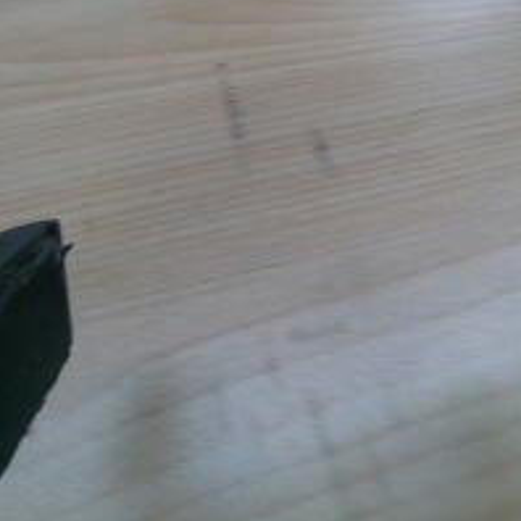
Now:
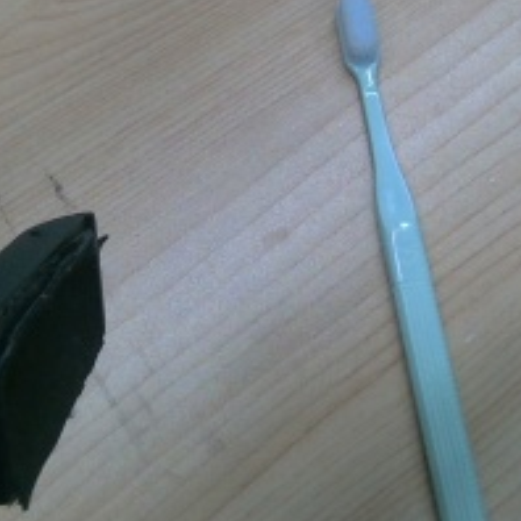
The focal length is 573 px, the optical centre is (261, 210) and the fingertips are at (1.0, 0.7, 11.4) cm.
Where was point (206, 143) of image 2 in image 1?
out of view
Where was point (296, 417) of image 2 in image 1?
out of view
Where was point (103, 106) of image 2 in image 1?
[402, 80]
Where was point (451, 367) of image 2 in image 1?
out of view
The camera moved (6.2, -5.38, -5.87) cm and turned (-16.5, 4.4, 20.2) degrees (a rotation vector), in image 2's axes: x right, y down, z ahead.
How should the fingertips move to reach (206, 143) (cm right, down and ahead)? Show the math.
Match in image 1: out of view, so can't triangulate
Estimated depth ≈ 19.9 cm
Right of the camera = (x − centre x) × depth / focal length = (206 − 261) × 19.9 / 573 = -1.9 cm
Down from the camera = (y − centre y) × depth / focal length = (143 − 210) × 19.9 / 573 = -2.3 cm
From the fingertips = (right, down, depth) − fingertips = (-1.9, -2.3, 19.9) − (1.0, 0.7, 11.4) = (-2.9, -3.0, 8.5) cm
Would closing now pinch that exact spot? no
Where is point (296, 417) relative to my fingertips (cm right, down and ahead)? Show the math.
Match in image 1: out of view, so can't triangulate
Estimated depth ≈ 17.7 cm
Right of the camera = (x − centre x) × depth / focal length = (296 − 261) × 17.7 / 573 = 1.1 cm
Down from the camera = (y − centre y) × depth / focal length = (417 − 210) × 17.7 / 573 = 6.4 cm
From the fingertips = (right, down, depth) − fingertips = (1.1, 6.4, 17.7) − (1.0, 0.7, 11.4) = (0.1, 5.7, 6.3) cm
Would closing now pinch that exact spot? no
